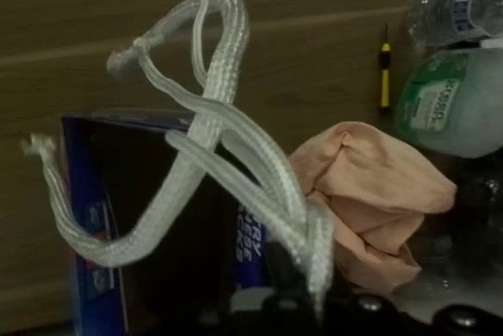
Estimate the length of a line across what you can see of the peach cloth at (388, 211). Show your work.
Physical span: about 19.5 cm
Edge pixels: (340, 123), (419, 269)
Apparent span = sqrt((419 - 340)^2 + (269 - 123)^2) = 166 px
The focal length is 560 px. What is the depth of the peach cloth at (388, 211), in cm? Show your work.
Distance = focal length * physical span / apparent span = 560 * 19.5 / 166 = 65.8 cm
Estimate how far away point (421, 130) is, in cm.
65.7
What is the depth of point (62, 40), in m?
0.63
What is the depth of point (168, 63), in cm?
62.4
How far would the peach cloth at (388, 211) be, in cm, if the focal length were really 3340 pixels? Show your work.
Distance = focal length * physical span / apparent span = 3340 * 19.5 / 166 = 392.3 cm
